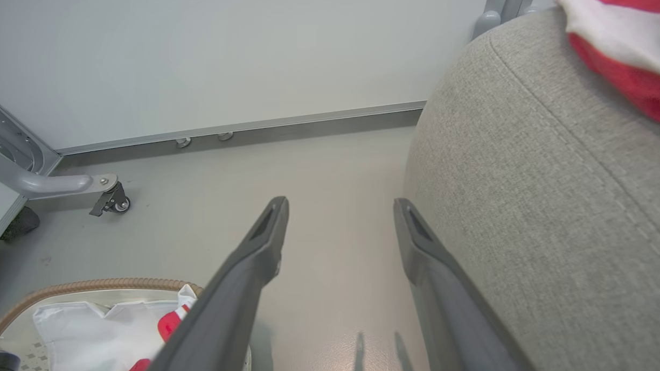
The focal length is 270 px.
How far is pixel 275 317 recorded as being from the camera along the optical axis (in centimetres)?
39.6

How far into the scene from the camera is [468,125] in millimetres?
180

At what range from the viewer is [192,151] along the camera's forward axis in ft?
2.178

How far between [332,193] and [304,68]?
239 mm

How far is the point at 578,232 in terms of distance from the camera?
0.109 metres

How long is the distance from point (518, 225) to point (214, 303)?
143 millimetres

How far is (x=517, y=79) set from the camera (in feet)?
0.515

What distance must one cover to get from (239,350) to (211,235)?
1.586ft

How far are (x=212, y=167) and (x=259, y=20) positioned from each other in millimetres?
340

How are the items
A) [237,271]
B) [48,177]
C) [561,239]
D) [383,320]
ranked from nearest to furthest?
[237,271], [561,239], [383,320], [48,177]

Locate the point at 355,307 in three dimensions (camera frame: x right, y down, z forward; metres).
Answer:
(0.037, 0.179, 0.389)

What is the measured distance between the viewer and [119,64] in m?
0.461

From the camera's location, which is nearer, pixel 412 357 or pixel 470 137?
pixel 470 137

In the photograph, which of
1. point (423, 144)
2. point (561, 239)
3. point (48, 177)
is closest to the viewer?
point (561, 239)

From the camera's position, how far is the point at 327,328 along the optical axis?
377 mm

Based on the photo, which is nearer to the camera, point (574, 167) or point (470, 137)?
point (574, 167)

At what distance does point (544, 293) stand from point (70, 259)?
74.5 cm

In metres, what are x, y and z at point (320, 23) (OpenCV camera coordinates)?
(-0.016, -0.264, 0.424)

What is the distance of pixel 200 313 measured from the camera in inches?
2.44

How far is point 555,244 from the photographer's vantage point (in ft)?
0.380

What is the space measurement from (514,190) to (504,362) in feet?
0.367

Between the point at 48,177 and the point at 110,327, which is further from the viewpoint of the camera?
the point at 48,177

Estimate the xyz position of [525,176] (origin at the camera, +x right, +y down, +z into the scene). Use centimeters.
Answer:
(10.2, -0.4, 13.5)
